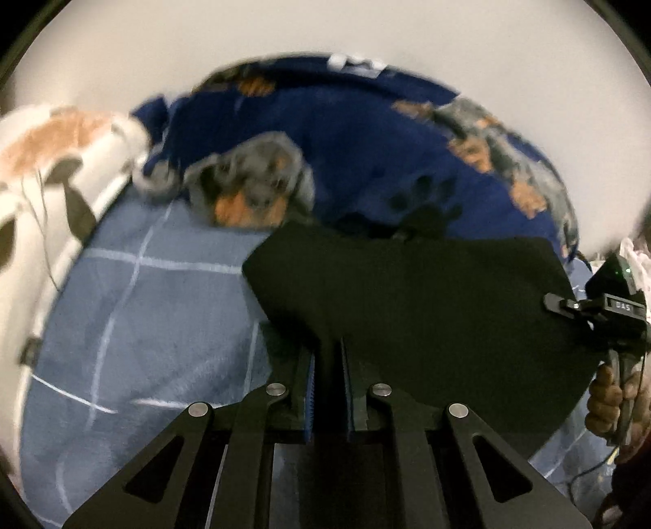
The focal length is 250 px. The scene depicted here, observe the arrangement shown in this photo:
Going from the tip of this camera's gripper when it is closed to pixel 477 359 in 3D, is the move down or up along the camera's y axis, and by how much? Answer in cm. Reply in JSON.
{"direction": "down", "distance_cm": 2.4}

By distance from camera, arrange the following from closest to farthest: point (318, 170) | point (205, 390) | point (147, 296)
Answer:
point (205, 390) → point (147, 296) → point (318, 170)

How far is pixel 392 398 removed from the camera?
0.076m

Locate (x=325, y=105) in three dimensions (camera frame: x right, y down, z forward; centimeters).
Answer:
(-0.1, -16.0, 19.6)

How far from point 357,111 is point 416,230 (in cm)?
12.8

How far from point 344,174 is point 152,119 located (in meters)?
0.286

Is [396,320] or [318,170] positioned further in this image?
[318,170]

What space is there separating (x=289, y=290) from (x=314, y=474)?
0.106 meters

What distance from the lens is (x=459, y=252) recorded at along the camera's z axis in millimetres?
193

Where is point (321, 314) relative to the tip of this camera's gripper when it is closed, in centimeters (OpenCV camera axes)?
(-0.2, -1.3, 0.9)

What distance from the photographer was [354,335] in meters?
0.140

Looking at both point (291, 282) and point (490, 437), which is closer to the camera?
point (490, 437)

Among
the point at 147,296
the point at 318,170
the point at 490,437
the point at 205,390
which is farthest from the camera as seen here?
the point at 318,170

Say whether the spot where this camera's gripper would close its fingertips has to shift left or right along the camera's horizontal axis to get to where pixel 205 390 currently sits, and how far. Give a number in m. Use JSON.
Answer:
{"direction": "left", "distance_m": 0.069}

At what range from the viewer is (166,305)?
0.497ft

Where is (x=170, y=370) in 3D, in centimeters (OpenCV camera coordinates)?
(-9.4, 5.7, 12.2)

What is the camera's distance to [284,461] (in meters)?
0.100

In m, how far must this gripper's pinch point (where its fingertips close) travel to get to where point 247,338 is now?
0.054

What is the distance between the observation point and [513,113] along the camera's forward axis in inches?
10.93

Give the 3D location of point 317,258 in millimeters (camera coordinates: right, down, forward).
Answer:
(-6, -12, 169)

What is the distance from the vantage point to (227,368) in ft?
0.436

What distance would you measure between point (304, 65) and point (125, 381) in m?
0.348

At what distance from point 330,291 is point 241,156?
0.450 feet

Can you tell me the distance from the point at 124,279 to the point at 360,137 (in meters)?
0.229

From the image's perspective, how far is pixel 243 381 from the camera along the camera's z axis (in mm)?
131

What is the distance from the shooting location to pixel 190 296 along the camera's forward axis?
0.162 m

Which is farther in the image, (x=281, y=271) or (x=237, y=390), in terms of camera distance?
(x=281, y=271)
